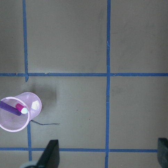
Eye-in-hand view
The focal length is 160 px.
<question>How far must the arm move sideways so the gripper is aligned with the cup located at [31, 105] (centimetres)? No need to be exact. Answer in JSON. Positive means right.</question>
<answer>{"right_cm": -19}</answer>
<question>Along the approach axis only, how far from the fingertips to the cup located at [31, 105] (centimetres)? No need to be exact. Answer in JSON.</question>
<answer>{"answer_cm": 28}</answer>
